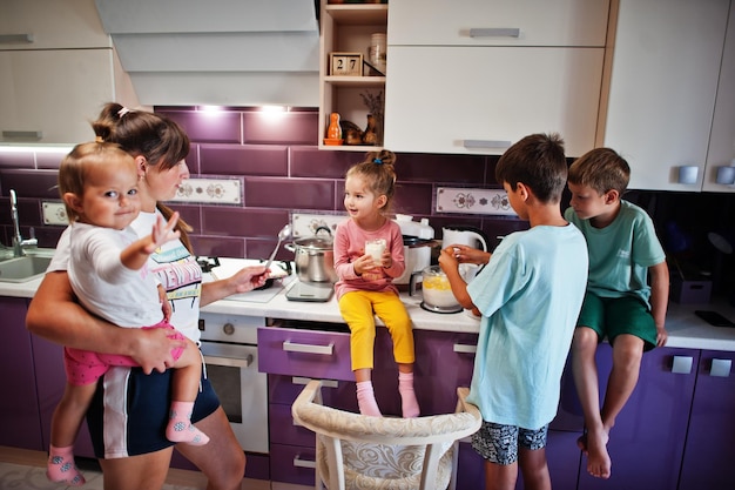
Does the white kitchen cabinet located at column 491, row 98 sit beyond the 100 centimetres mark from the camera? Yes
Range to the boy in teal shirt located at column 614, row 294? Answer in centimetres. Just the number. 188.0
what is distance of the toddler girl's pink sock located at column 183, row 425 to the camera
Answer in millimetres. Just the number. 1442
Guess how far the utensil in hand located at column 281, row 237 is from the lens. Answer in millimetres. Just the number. 2121
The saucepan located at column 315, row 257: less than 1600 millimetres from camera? No
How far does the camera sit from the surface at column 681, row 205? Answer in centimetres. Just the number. 227.4
